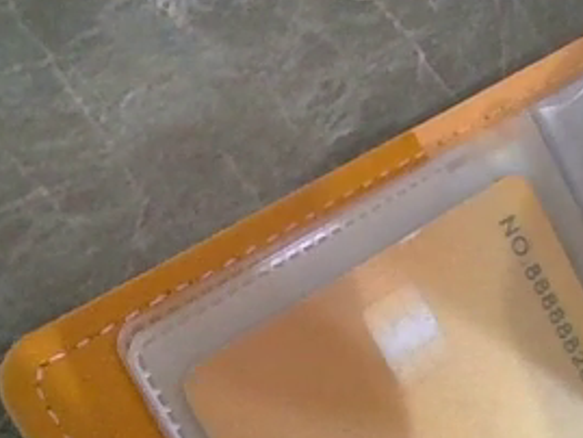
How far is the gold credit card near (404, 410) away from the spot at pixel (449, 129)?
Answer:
Straight-line distance, the gold credit card near (404, 410) to the spot at pixel (449, 129): 0.038m.
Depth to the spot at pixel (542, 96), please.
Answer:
From the lens, the spot at pixel (542, 96) is about 0.119m away.
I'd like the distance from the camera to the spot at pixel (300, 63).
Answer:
The range from the camera to the spot at pixel (300, 63) is 0.111m.
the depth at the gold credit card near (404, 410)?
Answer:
From the viewpoint of this photo, the gold credit card near (404, 410) is 0.100m away.
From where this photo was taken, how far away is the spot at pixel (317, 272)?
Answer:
The distance from the camera to the spot at pixel (317, 272) is 0.101m.
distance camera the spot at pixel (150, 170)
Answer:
In this image, the depth of the spot at pixel (150, 170) is roughly 0.101m.
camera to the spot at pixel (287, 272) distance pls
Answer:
From the lens, the spot at pixel (287, 272) is about 0.100m away.
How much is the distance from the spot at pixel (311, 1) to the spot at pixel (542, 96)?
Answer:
The distance from the spot at pixel (311, 1) to the spot at pixel (542, 96) is 0.035m.
